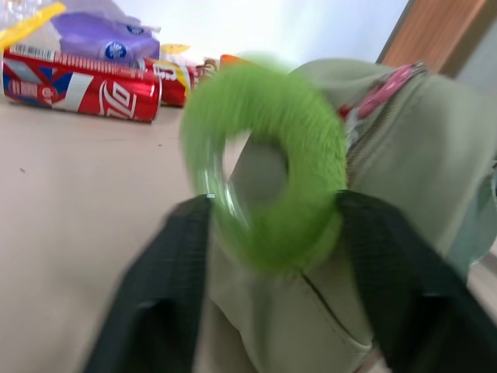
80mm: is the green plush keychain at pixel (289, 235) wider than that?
nope
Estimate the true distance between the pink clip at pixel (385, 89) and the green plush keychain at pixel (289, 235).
61mm
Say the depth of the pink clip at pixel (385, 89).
108mm
